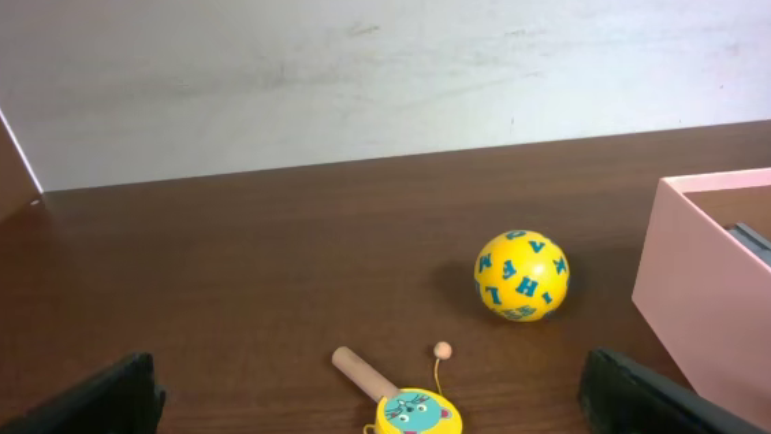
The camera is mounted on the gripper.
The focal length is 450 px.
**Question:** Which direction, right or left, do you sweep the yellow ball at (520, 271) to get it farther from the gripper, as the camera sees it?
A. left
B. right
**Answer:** B

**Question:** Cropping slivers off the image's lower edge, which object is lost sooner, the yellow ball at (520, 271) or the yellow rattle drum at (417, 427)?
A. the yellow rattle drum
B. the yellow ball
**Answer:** A

